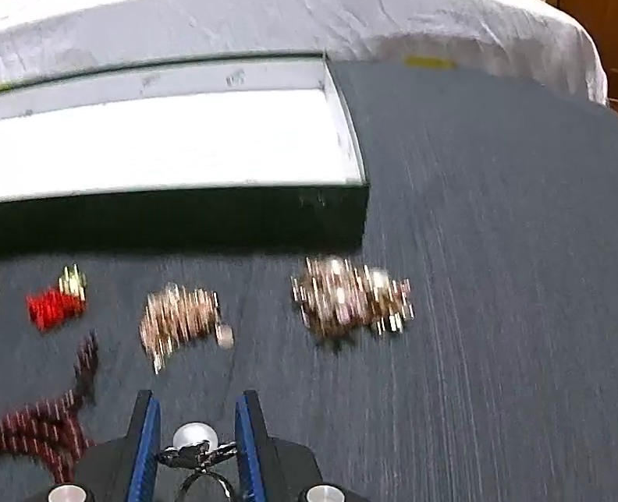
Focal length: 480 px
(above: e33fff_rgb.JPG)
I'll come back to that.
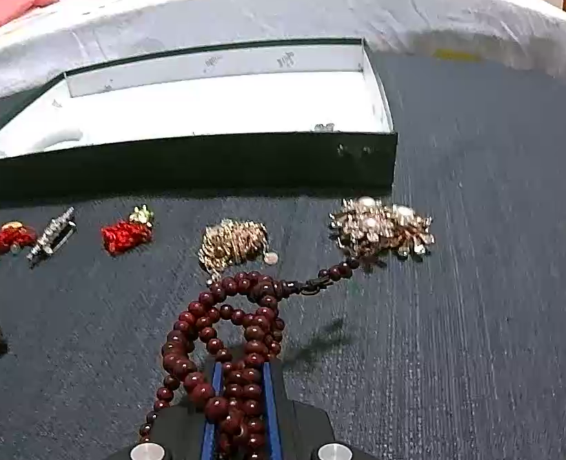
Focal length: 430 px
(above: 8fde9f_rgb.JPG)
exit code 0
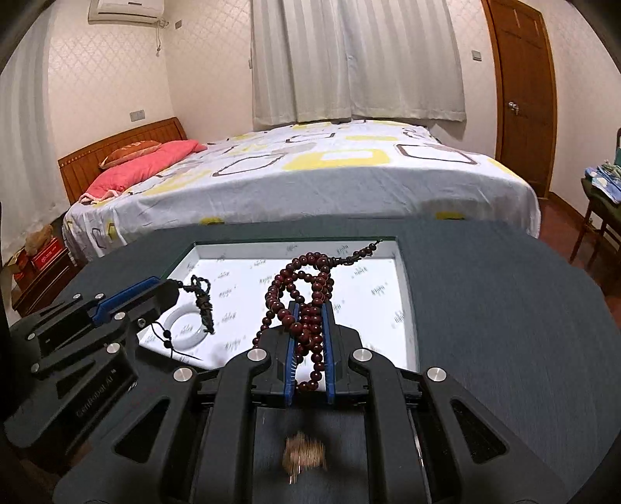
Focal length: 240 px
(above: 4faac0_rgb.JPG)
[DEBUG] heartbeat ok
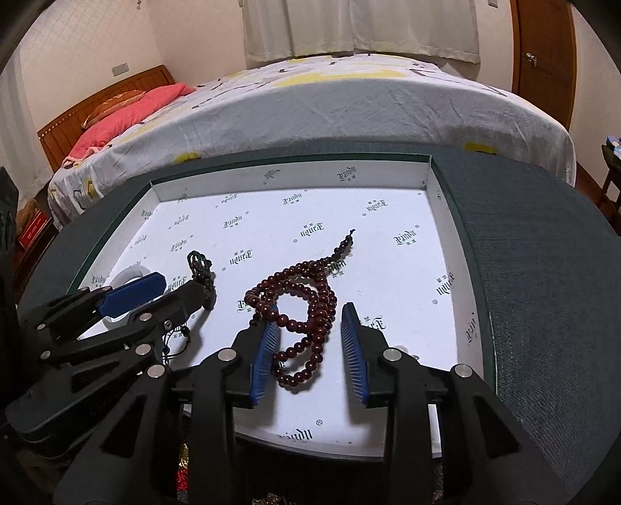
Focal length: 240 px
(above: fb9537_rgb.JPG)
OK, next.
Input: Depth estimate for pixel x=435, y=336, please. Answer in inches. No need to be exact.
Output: 4in
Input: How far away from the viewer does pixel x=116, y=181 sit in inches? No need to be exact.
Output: 20in
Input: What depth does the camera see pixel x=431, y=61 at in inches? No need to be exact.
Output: 42in
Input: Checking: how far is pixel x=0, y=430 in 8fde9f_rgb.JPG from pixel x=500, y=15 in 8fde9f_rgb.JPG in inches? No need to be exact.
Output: 27in
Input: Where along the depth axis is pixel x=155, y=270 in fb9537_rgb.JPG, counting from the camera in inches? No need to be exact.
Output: 7in
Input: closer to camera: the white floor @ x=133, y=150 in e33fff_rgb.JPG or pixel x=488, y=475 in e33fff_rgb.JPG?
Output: pixel x=488, y=475 in e33fff_rgb.JPG
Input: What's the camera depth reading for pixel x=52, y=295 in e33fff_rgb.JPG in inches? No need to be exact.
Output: 8in
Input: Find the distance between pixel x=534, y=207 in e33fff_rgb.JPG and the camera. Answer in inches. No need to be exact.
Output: 11in
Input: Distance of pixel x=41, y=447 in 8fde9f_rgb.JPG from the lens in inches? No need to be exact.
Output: 5in
